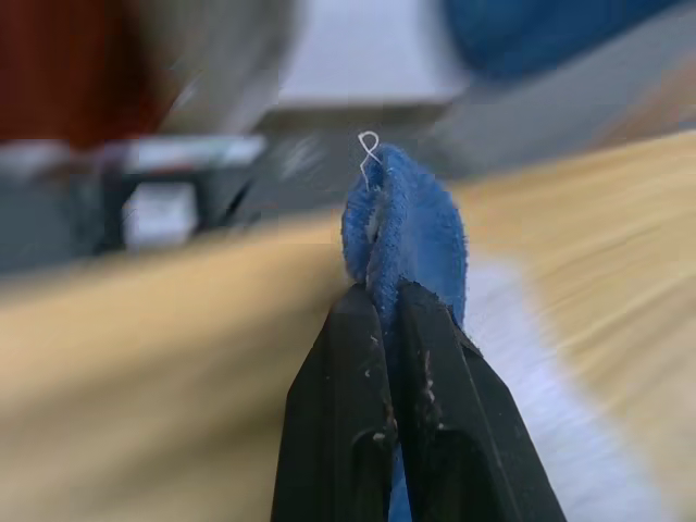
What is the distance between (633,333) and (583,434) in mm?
78

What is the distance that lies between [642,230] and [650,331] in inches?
3.27

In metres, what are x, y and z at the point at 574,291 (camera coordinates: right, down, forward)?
(0.129, 0.017, 0.239)

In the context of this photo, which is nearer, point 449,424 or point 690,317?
point 449,424

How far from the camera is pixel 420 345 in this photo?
0.069 metres

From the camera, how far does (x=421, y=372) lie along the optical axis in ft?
0.213

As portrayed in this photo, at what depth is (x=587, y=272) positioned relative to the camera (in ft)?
0.823

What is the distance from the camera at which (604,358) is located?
0.222 metres

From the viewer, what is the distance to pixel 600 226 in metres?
0.277

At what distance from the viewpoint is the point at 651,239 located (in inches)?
11.32

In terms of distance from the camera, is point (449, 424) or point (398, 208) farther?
point (398, 208)

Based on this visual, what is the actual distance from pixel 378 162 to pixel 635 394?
20.2 centimetres

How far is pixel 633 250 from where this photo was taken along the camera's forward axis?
0.275 meters

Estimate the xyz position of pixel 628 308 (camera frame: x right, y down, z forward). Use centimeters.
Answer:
(16.4, 2.7, 24.6)

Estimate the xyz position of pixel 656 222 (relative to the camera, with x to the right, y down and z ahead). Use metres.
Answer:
(0.221, -0.029, 0.299)

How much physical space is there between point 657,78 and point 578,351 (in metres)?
0.938

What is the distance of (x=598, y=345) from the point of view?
0.225 metres

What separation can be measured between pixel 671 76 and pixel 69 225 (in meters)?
1.239

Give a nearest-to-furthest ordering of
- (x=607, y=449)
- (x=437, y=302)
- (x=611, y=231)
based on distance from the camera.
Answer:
(x=437, y=302)
(x=607, y=449)
(x=611, y=231)

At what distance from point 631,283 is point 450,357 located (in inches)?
9.76

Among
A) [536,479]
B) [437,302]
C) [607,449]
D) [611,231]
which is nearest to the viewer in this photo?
[536,479]

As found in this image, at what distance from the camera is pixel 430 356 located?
6.7 centimetres

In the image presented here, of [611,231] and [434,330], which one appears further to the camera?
[611,231]
